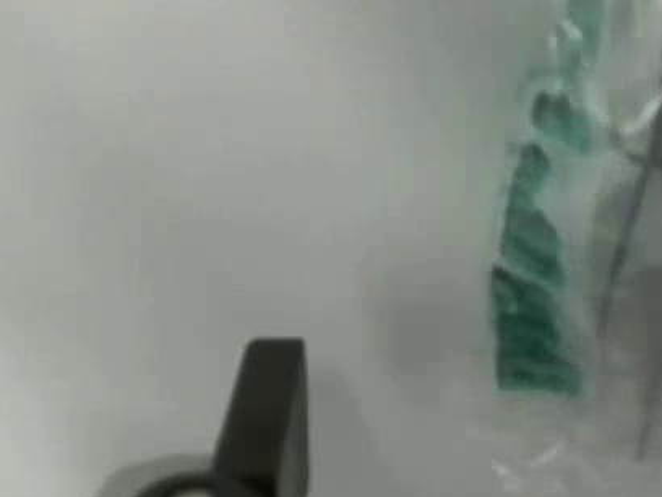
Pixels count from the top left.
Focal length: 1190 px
**Looking at this photo, what's the depth of the surface at (156, 436)? Roughly is fine.**
~0.17 m

**Depth ordering question: the surface at (612, 21) in front of the surface at (338, 429) relative to the camera? Yes or no?**
Yes

**What distance is the surface at (612, 359) from the camera at? Roughly is fine.**
~0.17 m

